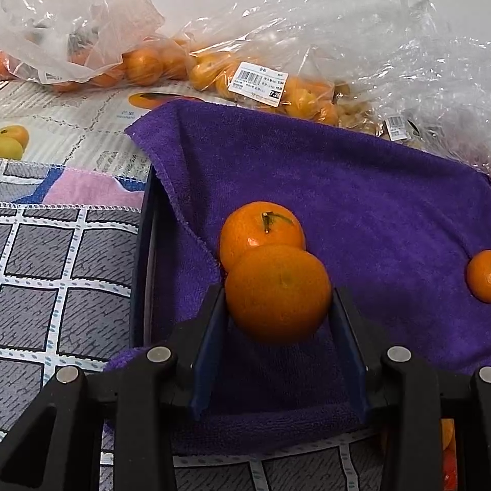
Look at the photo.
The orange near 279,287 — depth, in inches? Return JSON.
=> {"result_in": 4.2}
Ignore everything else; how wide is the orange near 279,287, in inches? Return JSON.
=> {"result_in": 1.5}
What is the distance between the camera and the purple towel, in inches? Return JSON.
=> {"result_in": 9.4}
